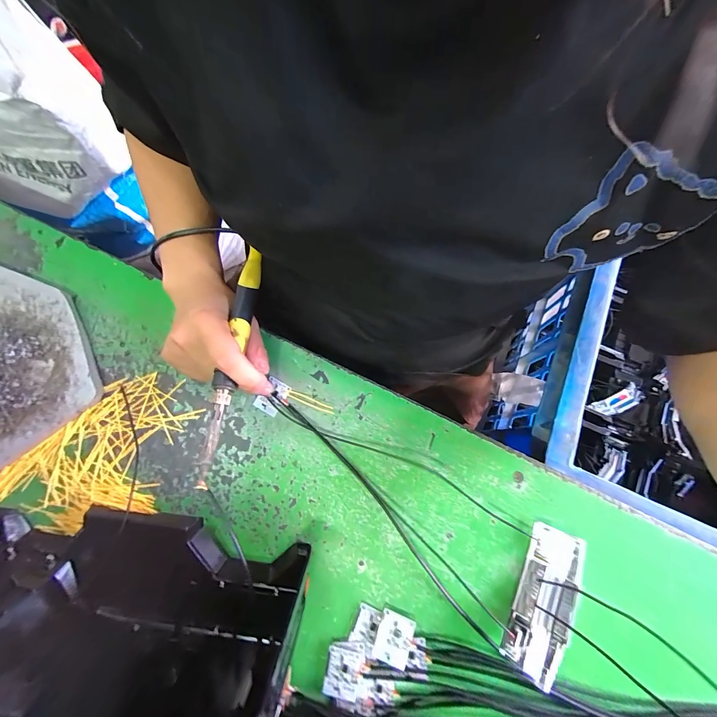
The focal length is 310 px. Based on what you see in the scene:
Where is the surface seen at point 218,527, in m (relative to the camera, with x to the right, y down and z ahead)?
(-0.123, 0.148, 0.267)

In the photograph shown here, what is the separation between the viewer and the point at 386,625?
0.240 metres

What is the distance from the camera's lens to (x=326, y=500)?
26.9 centimetres

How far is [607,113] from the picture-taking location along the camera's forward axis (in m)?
0.122

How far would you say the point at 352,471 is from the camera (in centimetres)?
27.4

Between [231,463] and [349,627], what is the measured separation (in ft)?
0.545

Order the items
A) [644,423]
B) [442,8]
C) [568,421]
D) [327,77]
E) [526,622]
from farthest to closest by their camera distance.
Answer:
[644,423]
[568,421]
[526,622]
[327,77]
[442,8]

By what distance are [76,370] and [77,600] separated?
19.7 cm

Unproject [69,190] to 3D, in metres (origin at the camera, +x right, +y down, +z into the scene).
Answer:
(-0.467, -0.272, 0.495)

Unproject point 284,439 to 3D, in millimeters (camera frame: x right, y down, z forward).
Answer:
(-69, 76, 284)

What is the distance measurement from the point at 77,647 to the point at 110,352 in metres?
0.246

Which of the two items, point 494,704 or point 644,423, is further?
point 644,423

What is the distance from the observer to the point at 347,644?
0.240 metres

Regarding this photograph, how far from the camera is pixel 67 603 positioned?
9.71 inches

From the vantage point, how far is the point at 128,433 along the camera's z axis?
290 mm

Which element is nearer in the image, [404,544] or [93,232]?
[404,544]

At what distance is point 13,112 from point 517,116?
604mm

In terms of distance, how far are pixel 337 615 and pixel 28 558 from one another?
0.848ft

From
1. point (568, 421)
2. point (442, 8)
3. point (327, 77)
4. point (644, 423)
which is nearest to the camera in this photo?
point (442, 8)

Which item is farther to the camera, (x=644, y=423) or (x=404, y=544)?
(x=644, y=423)

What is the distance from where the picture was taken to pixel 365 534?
26.1 cm

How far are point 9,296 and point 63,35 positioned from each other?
426 millimetres

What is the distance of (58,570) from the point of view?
0.828 ft
